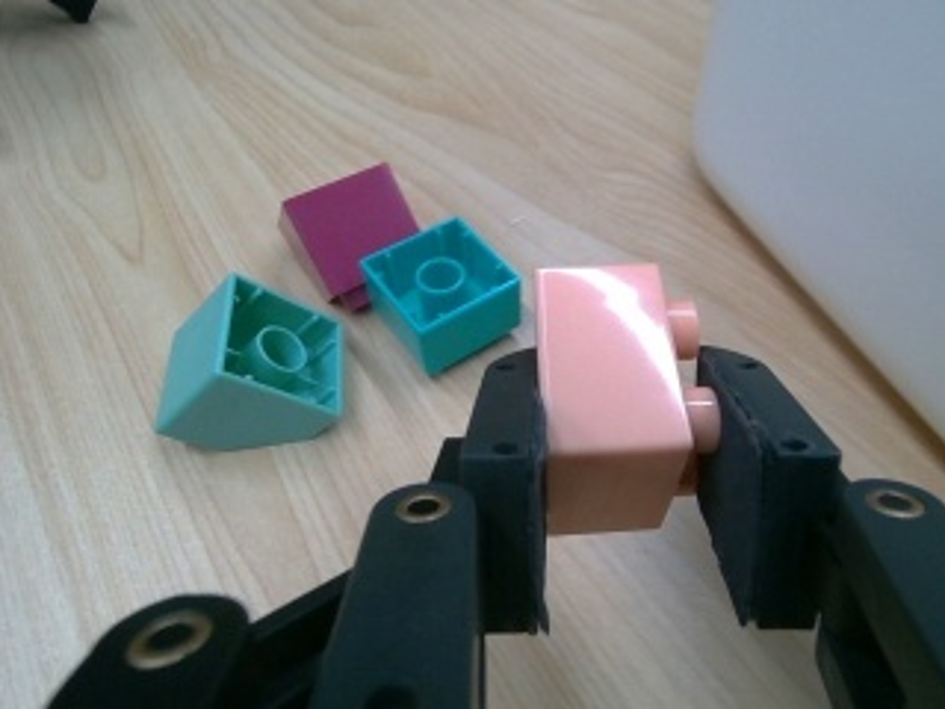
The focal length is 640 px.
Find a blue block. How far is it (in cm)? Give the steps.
Position in the image: (255, 373)
Opposite edges: (171, 351), (341, 388)
Size in the image = sqrt((341 - 171)^2 + (388 - 351)^2) = 174 px
Real size: about 4.2 cm
Distance = focal length * real size / size in the image = 640 * 4.2 / 174 = 15.4 cm
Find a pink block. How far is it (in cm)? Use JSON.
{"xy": [349, 217], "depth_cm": 17.8}
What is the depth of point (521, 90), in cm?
26.7
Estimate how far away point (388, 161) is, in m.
0.234
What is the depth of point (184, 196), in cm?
21.7
